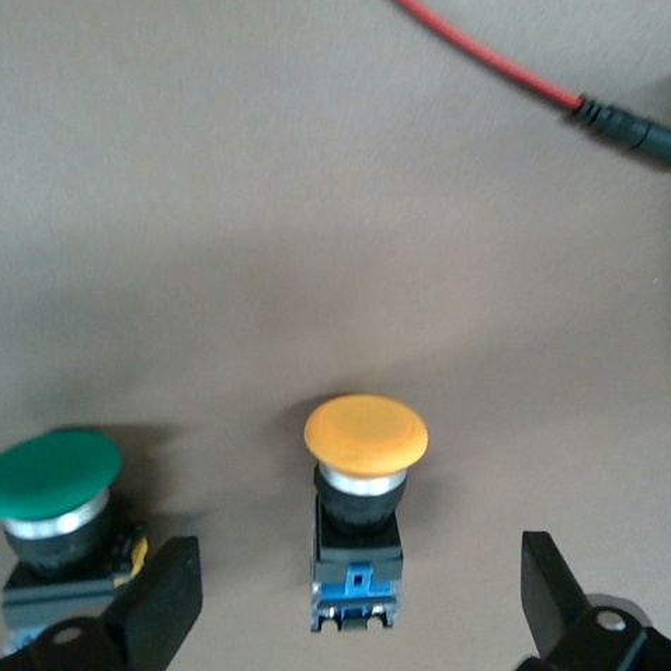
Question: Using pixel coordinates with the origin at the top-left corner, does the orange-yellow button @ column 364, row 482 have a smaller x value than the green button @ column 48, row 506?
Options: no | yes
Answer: no

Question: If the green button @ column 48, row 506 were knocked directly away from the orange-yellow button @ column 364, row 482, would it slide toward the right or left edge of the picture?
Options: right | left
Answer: left

